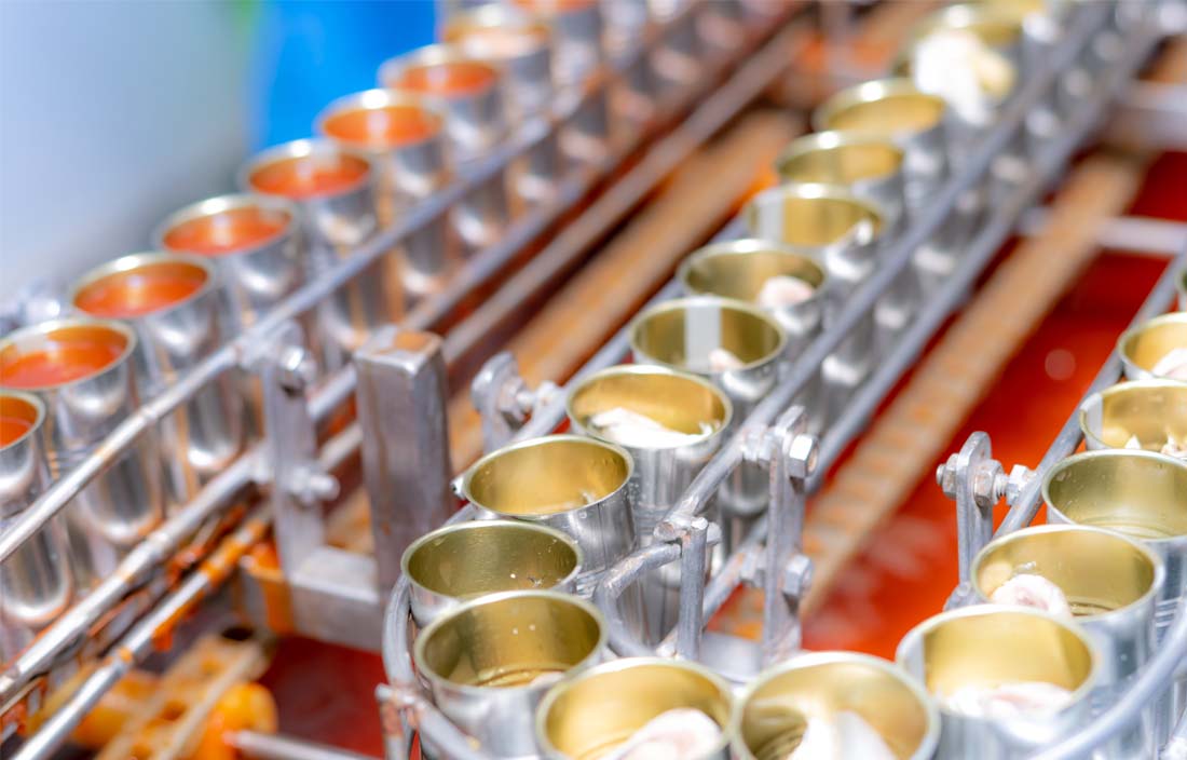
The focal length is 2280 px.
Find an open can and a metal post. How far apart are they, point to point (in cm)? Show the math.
Open can: at (169, 353), depth ≈ 82.4 cm
Metal post: at (403, 439), depth ≈ 79.4 cm
Gap across the image ≈ 9.2 cm
Depth gap = 82.4 - 79.4 = 3.0 cm
Straight-line distance = sqrt(gap across the image^2 + depth gap^2) = sqrt(9.2^2 + 3.0^2) = 9.7 cm
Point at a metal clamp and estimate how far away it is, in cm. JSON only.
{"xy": [506, 399], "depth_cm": 77.8}
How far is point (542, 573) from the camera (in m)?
0.68
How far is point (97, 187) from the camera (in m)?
0.99
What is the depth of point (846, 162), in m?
0.94
